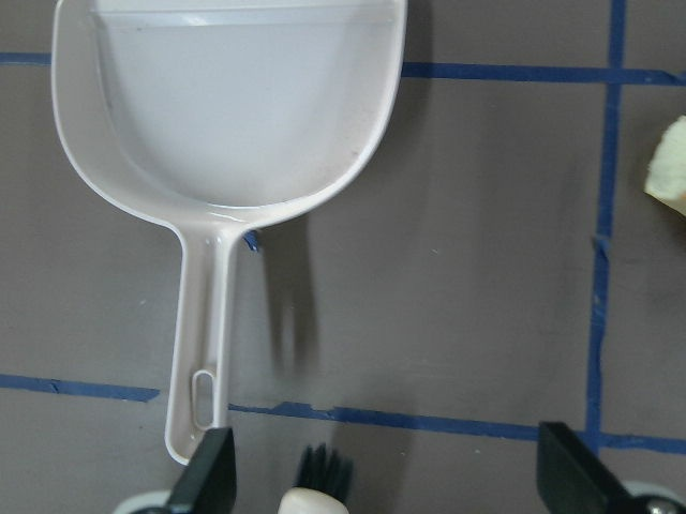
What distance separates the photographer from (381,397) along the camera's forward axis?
0.33m

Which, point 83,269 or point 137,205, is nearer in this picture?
point 137,205

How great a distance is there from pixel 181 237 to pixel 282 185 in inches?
2.89

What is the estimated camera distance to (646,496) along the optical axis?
0.10 metres

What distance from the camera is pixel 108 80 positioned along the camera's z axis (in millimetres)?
346

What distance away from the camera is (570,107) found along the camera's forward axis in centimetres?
31.6

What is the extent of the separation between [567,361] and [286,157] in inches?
8.87

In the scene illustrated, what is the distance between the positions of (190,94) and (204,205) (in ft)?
0.25

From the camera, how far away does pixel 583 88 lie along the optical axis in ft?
1.03

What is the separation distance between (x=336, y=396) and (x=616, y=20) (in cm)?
30.1

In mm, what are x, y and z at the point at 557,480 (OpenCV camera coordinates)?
(57, 60, 132)

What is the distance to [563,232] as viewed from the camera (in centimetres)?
31.7

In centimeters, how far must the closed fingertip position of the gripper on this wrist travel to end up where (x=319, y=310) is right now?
17.8

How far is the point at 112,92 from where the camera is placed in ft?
1.14

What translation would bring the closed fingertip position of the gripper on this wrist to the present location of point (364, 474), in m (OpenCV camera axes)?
(0.001, 0.088, 0.173)

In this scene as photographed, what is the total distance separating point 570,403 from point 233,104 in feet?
0.97

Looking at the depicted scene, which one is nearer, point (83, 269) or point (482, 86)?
point (482, 86)

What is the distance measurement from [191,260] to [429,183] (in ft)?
0.53

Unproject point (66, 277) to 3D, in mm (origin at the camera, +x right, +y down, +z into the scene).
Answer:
(-197, 15, 352)

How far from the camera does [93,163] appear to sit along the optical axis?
33.3 cm

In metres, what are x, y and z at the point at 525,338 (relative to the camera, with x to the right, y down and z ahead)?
(0.116, 0.053, 0.321)

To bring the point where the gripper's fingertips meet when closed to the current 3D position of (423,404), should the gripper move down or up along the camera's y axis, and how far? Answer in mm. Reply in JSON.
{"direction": "down", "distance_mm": 39}

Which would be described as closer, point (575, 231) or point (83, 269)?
point (575, 231)

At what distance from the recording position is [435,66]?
0.32 m

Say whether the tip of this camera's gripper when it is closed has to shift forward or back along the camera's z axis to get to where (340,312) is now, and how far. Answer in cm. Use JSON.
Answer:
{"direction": "forward", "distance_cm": 17.3}
